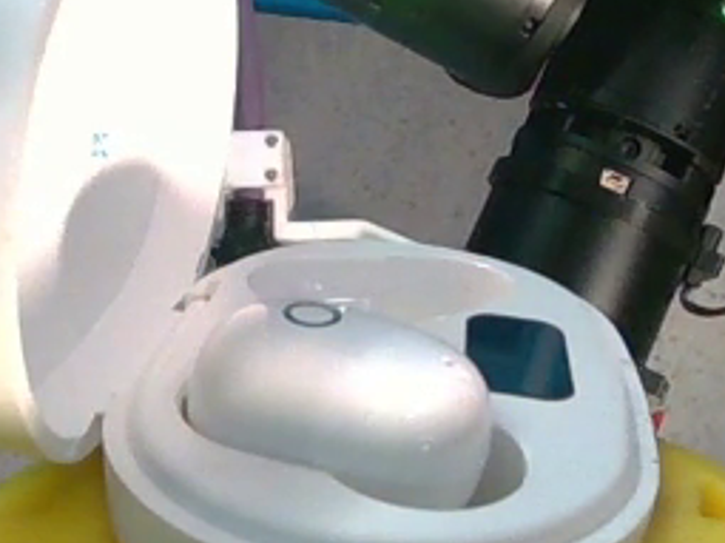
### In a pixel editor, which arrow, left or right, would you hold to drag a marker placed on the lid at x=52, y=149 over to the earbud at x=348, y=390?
right

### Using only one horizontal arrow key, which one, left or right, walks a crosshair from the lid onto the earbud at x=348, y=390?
right

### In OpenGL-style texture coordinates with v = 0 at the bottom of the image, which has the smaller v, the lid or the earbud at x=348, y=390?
the earbud

